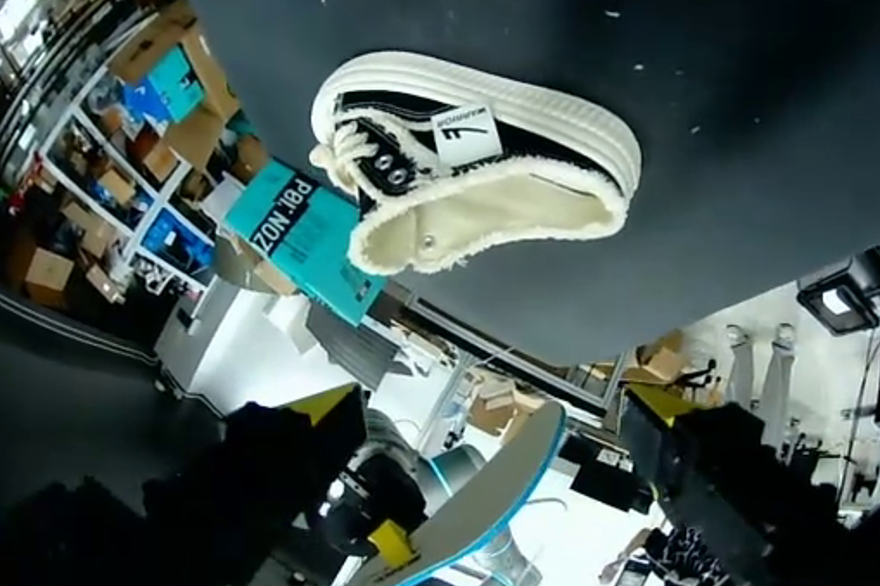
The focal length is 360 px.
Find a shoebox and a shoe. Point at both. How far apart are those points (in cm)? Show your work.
Shoebox: at (296, 223), depth ≈ 52.0 cm
Shoe: at (460, 159), depth ≈ 19.1 cm
Difference across the image ≈ 28.8 cm
Depth difference = 52.0 - 19.1 = 32.9 cm
Straight-line distance = √(difference across the image² + depth difference²) = √(28.8² + 32.9²) = 43.7 cm
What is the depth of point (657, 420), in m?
0.076
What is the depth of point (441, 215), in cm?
25.4
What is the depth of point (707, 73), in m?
0.135
